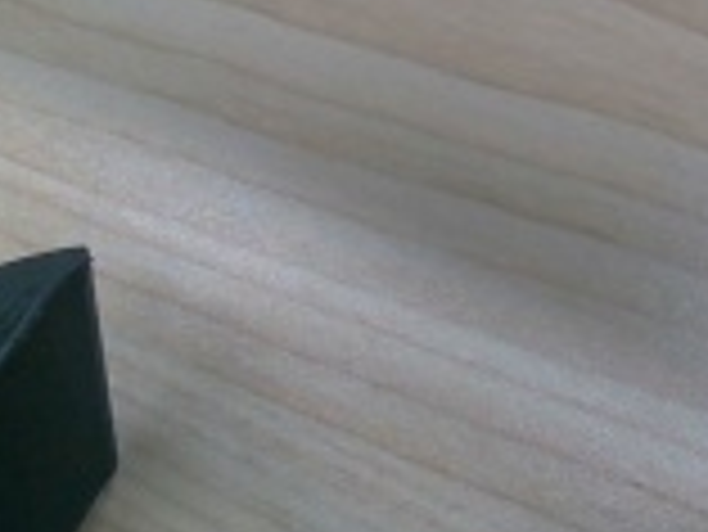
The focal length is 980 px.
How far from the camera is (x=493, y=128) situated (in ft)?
0.495

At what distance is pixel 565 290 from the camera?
139 mm

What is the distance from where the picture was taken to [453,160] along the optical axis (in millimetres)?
150

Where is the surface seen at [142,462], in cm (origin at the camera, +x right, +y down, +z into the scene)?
(-2.7, 2.6, 13.6)

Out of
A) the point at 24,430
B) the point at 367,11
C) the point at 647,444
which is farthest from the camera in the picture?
the point at 367,11

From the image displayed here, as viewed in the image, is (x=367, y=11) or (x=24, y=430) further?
(x=367, y=11)

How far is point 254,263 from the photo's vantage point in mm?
146

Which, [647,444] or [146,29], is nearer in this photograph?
[647,444]

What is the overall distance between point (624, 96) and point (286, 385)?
6.9 cm

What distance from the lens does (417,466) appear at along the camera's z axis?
13.1 centimetres

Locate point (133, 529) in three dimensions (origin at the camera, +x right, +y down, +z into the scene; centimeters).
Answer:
(-2.8, 3.4, 13.2)

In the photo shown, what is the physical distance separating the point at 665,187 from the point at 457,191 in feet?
0.103

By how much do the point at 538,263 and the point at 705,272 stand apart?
0.080ft

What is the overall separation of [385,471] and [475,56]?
68 mm

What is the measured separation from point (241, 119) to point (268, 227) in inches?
0.79

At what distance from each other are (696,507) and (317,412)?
0.052 metres

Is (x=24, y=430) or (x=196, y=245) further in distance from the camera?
(x=196, y=245)

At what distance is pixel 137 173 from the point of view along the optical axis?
15.4cm

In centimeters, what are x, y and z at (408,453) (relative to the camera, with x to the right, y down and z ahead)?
(0.8, 2.5, 13.2)

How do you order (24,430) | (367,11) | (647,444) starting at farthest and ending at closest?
(367,11), (647,444), (24,430)

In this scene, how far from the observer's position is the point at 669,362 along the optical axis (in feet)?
0.435

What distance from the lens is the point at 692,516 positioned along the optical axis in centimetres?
12.4

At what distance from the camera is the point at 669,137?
14.7 cm
